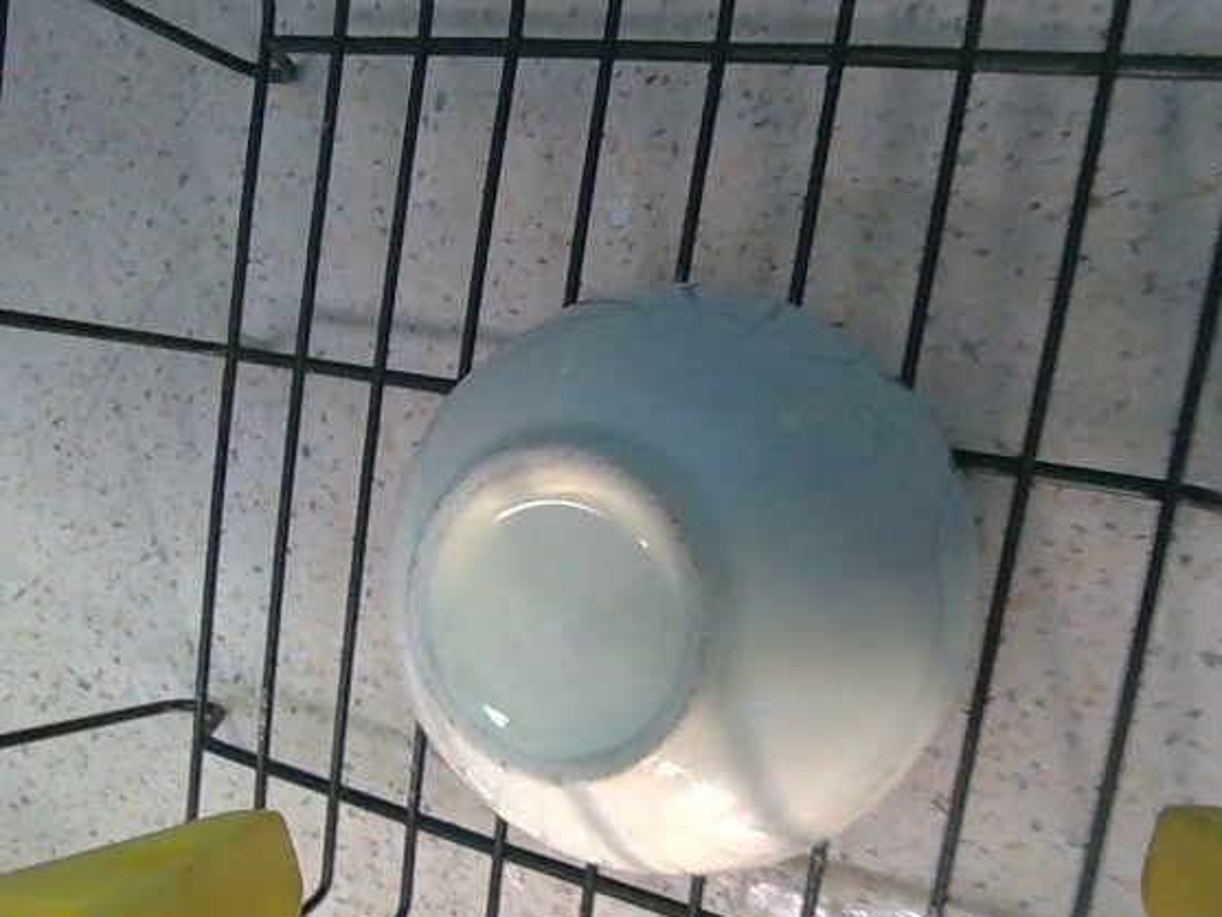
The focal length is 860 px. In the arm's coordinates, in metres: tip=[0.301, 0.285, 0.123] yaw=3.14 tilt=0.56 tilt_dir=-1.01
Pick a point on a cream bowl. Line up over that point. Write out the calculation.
Cream bowl: at (681, 580)
Going straight down, the gripper lands at: (795, 770)
Gap right in the image ~ -0.012 m
Gap up in the image ~ 0.028 m
Image right, in the arm's axes = (cos(yaw), sin(yaw)) = (cos(3.14), sin(3.14)) = (-1.000, 0.002)
Image up, in the arm's axes = (-sin(yaw), cos(yaw)) = (-0.002, -1.000)
Move = gap right * image right + gap up * image up = -0.012 * (-1.000, 0.002) + 0.028 * (-0.002, -1.000) = (0.012, -0.028) m
New position = tip + move = (0.301, 0.285) + (0.012, -0.028) = (0.313, 0.257) m
Distance to move = sqrt(0.012**2 + (-0.028)**2) = 0.030 m
Lined up to begin with (within 0.02 m)? 0.030 >= 0.02, so no
